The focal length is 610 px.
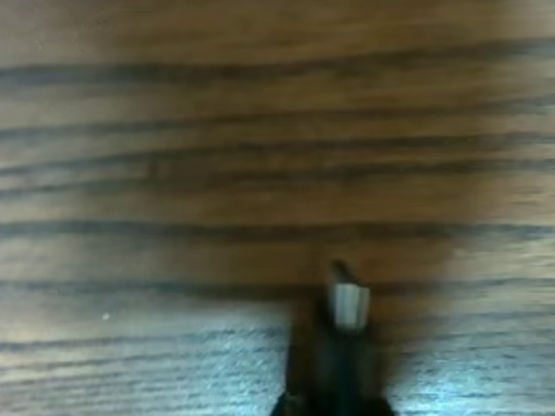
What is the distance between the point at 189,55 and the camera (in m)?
0.078

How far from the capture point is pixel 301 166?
82mm

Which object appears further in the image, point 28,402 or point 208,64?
point 28,402

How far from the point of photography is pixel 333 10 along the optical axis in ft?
0.243

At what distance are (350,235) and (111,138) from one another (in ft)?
0.115

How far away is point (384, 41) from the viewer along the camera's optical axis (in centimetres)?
7.5

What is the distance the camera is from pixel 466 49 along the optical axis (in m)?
0.074

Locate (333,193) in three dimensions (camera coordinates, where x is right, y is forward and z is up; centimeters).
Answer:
(0.8, 8.3, 0.2)

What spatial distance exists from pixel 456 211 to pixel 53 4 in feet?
0.191

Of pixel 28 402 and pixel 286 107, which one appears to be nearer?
pixel 286 107

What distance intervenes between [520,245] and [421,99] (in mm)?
26

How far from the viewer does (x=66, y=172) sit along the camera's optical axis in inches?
3.41

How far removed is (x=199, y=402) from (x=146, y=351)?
12mm

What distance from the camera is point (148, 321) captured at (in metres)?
0.095

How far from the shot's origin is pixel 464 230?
0.274 ft

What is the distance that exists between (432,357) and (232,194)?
40 millimetres

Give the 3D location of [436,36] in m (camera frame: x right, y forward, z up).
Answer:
(0.020, 0.074, 0.021)

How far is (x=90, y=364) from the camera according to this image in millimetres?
99

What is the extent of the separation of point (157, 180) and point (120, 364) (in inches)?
1.28

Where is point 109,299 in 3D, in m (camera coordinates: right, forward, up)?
(-0.025, 0.094, -0.014)

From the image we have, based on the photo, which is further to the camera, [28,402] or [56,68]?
[28,402]
